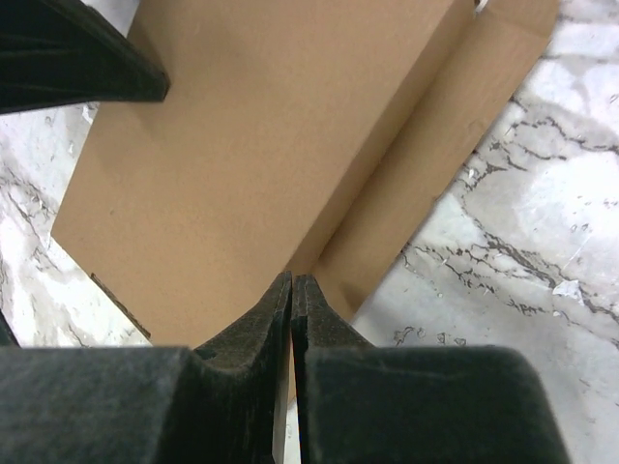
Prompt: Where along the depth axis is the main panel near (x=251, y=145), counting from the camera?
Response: The distance from the camera to the main panel near (x=251, y=145) is 153 mm.

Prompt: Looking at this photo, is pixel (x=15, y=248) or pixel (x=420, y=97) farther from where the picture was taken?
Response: Ranking pixel (x=15, y=248) and pixel (x=420, y=97) by depth, the farther comes out as pixel (x=15, y=248).

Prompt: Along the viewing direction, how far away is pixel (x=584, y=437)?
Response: The depth of pixel (x=584, y=437) is 141 mm.

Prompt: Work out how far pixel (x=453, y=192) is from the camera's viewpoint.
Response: From the viewpoint of this photo, pixel (x=453, y=192) is 155 mm away.

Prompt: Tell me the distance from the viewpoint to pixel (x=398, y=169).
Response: The depth of pixel (x=398, y=169) is 161 mm.

